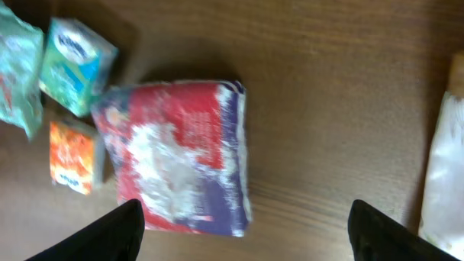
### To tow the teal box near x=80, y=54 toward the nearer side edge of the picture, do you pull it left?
yes

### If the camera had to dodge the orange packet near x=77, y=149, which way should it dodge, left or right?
right

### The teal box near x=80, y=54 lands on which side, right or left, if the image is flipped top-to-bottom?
left

